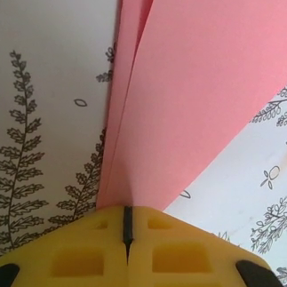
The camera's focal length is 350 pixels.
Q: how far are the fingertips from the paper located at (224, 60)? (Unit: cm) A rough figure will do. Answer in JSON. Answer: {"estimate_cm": 5}
